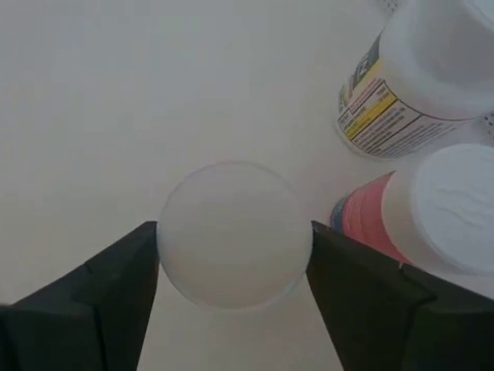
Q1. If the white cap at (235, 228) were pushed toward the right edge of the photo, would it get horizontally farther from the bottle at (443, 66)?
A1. no

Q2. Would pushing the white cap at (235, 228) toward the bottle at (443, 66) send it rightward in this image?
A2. yes

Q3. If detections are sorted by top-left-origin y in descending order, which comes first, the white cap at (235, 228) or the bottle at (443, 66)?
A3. the white cap

